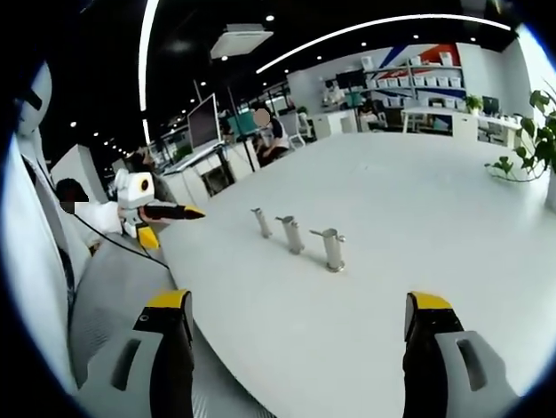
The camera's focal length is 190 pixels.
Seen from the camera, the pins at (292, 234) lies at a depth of 29 cm.
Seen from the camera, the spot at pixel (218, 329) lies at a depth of 21 cm.
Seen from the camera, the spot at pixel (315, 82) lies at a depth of 482 cm.
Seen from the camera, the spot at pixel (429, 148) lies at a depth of 55 cm.
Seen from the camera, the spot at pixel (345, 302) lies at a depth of 20 cm.
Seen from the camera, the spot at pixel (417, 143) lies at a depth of 62 cm.
